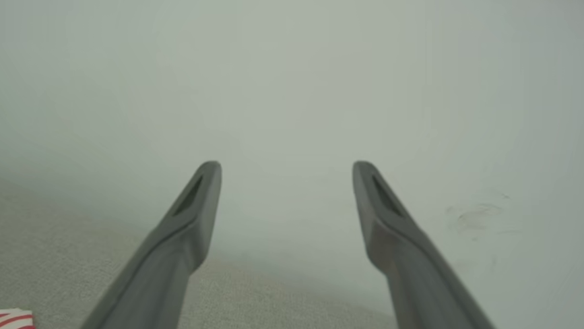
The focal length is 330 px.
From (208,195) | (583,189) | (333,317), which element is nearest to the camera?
(208,195)

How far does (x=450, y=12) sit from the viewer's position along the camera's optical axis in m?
0.427

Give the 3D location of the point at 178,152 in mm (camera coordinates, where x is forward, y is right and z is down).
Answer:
(525, -181, -19)

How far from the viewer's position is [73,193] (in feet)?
1.859

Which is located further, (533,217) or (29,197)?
(533,217)

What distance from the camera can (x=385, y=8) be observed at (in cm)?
43.2

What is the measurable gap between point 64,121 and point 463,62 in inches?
24.33

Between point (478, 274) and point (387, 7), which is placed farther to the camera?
point (478, 274)

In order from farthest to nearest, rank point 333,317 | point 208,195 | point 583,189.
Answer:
1. point 583,189
2. point 333,317
3. point 208,195

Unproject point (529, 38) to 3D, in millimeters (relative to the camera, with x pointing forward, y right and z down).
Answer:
(428, 318, -169)

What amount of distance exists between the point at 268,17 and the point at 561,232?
55.8 centimetres

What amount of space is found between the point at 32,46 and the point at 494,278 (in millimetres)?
836

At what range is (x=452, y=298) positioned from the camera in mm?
64

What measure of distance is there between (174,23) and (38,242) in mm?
326

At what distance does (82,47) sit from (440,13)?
0.521 m

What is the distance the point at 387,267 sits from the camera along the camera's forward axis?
81mm

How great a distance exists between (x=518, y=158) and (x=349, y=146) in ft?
0.809

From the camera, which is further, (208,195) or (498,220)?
(498,220)

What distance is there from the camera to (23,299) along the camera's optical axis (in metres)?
0.273

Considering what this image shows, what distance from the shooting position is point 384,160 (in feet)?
1.643

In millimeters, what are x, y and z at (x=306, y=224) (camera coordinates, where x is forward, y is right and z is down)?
(548, 25, 98)

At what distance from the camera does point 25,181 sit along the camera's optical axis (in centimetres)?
56.7

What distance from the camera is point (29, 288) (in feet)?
0.930
